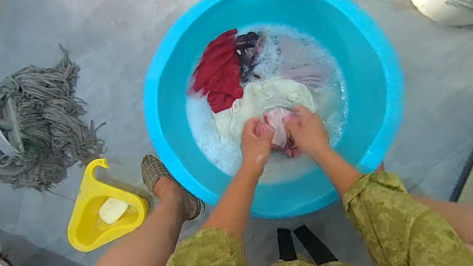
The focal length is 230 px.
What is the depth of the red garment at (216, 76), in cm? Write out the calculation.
Edge pixels: (212, 40), (219, 112)
True span: about 17.8 cm
Span in the image = sqrt((219 - 212)^2 + (112 - 40)^2) = 72 px
Depth = focal length * true span / span in the image = 230 * 17.8 / 72 = 56.9 cm
